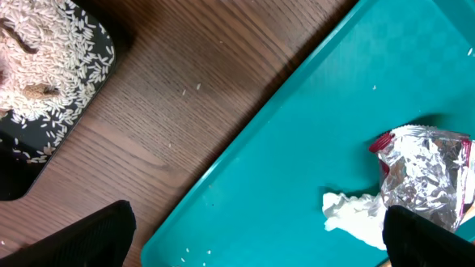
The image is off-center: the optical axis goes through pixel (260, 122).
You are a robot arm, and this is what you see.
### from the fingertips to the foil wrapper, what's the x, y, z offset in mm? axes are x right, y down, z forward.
[151, -3, 135]

